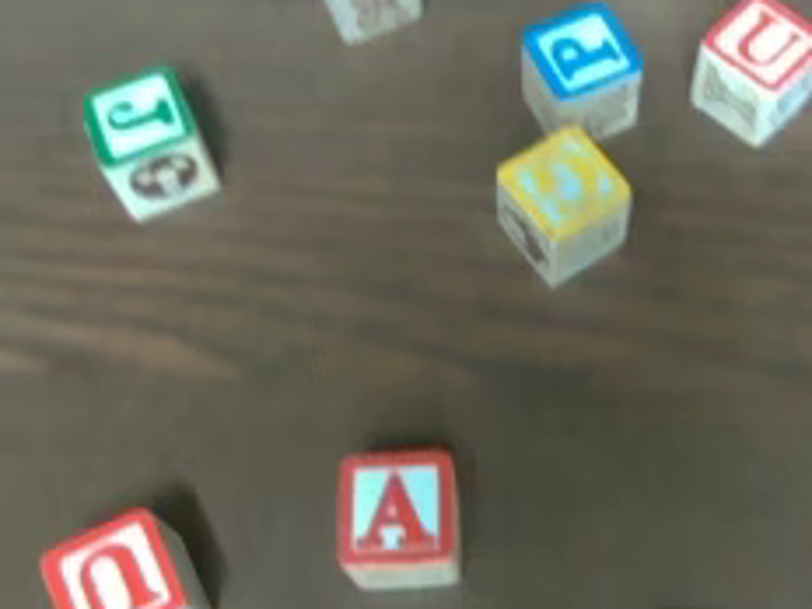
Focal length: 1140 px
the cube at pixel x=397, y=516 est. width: 0.03 metres
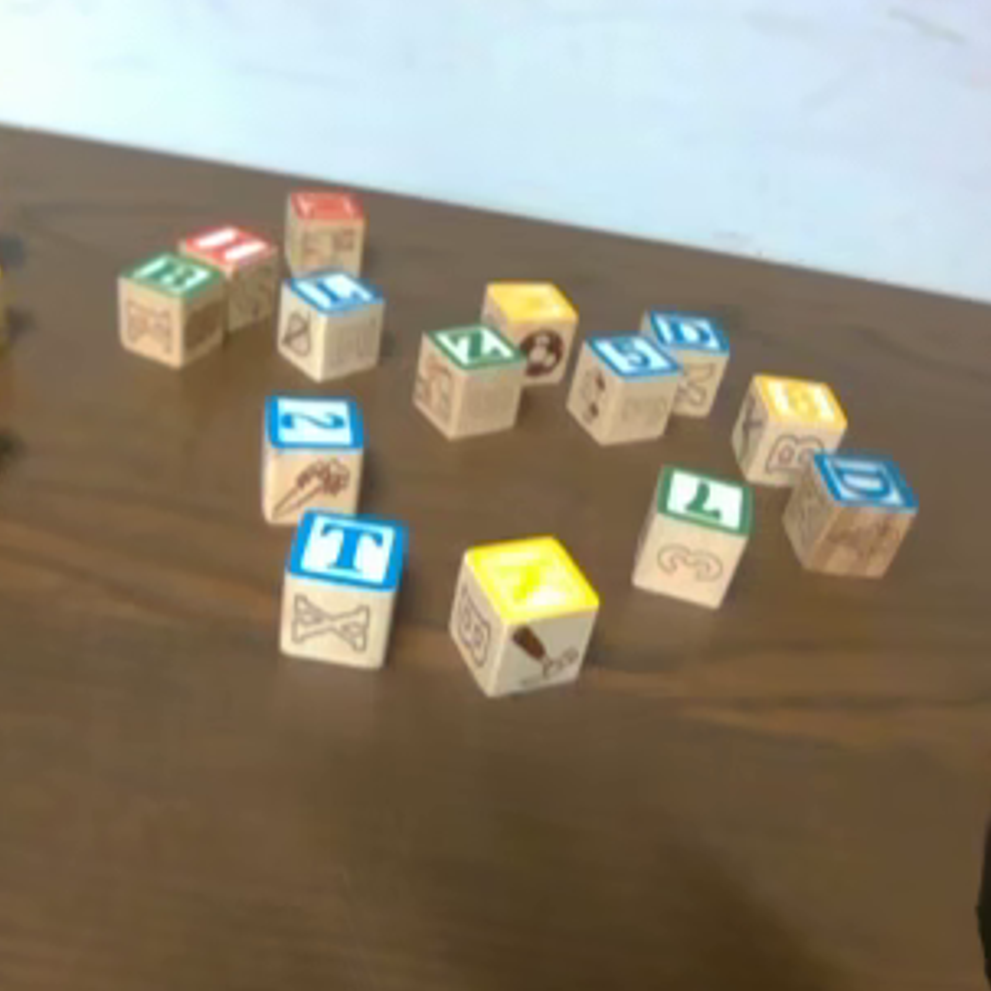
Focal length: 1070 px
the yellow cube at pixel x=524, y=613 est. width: 0.04 metres
